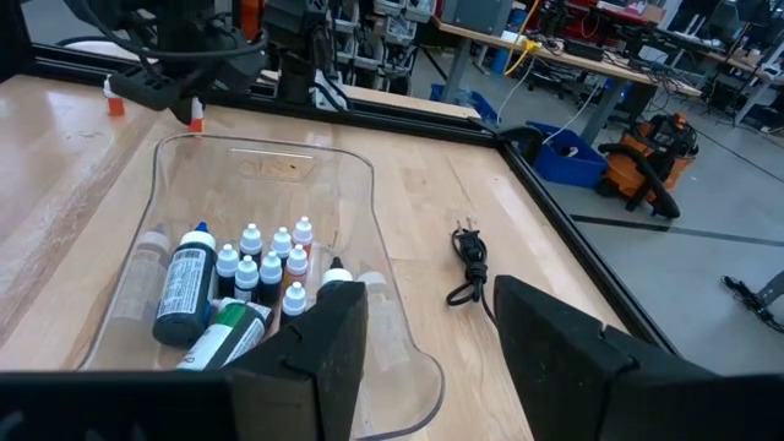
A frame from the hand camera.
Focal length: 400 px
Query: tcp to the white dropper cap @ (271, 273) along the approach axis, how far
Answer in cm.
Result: About 18.6 centimeters.
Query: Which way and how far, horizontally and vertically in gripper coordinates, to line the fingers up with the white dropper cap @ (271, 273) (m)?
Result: Left by 0.108 meters; down by 0.092 meters.
